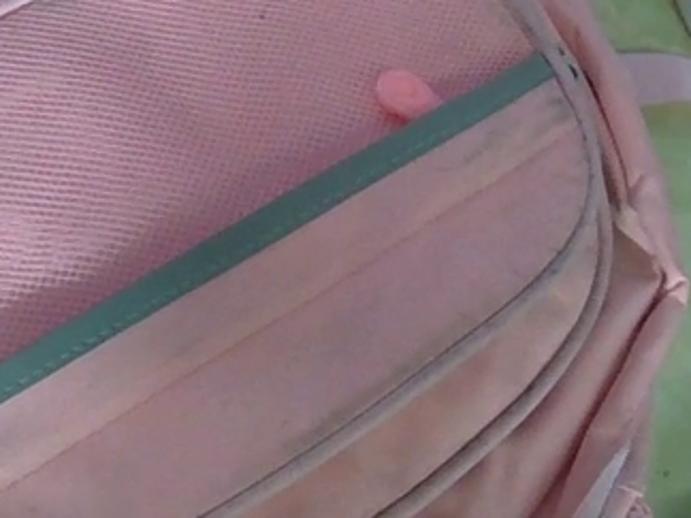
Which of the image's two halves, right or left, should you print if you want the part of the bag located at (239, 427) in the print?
Left.
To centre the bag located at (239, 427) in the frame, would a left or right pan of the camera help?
Left.
